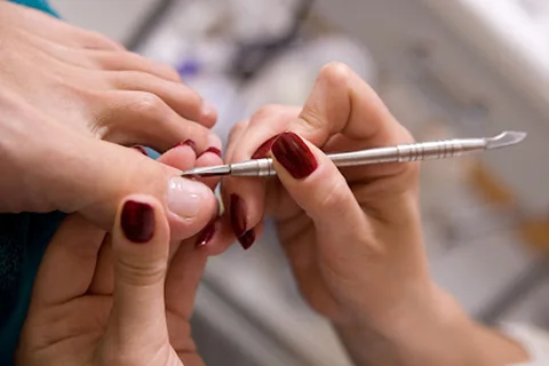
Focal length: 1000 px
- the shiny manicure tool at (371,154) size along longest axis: 13 cm.
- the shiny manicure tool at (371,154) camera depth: 36 cm.
